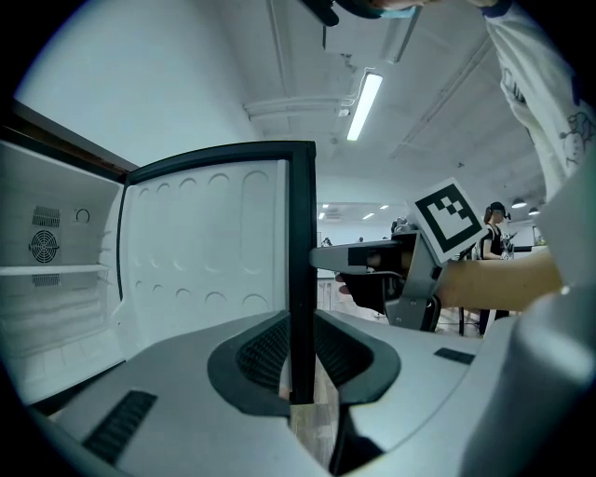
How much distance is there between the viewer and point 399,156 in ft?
8.53

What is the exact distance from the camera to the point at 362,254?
0.13 m

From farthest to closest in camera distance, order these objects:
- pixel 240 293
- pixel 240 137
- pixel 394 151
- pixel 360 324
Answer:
1. pixel 394 151
2. pixel 240 137
3. pixel 240 293
4. pixel 360 324

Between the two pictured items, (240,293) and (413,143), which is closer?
(240,293)

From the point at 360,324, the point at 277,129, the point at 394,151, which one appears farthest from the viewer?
the point at 394,151

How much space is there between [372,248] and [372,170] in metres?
3.58

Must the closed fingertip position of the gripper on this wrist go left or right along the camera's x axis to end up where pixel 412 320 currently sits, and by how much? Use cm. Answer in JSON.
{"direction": "right", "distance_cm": 9.7}

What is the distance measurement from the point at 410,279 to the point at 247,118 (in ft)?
7.29

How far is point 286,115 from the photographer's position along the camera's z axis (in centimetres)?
152.1

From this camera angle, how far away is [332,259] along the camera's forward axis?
0.15 m

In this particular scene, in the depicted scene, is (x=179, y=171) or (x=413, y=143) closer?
(x=179, y=171)

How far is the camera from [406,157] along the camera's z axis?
2.60 m

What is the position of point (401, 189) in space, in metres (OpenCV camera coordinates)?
(2.478, -1.221, 2.874)

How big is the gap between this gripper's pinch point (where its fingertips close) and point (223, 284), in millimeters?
110

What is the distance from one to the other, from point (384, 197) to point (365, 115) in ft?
6.43

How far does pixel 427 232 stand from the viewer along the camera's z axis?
91 millimetres

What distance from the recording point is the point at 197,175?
16.2 centimetres

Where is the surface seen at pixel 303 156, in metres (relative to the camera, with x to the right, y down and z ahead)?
(0.004, -0.111, 0.169)

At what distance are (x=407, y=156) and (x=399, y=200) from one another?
43.36 inches

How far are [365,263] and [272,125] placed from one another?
2660mm

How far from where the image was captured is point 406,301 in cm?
10.3

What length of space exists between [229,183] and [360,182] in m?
3.35

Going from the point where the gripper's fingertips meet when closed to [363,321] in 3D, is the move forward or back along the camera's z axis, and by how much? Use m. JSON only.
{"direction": "back", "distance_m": 0.026}

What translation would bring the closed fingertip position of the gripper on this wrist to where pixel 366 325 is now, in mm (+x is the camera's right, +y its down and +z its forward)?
(35, 2, -33)

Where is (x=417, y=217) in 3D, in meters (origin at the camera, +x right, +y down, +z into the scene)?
(0.100, -0.019, 0.098)

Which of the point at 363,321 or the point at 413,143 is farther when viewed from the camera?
the point at 413,143

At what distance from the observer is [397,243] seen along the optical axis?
0.12 metres
